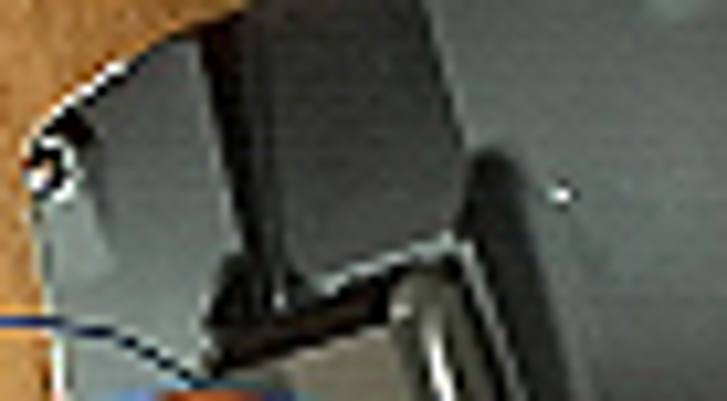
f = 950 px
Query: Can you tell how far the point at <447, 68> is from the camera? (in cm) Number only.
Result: 57.7
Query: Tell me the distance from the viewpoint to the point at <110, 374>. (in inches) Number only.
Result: 29.7
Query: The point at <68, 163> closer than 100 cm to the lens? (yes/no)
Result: Yes.
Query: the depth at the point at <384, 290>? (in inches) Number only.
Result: 21.6
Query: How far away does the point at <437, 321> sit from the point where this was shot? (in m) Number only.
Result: 0.492
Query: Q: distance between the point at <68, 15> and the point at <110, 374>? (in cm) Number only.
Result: 57.5
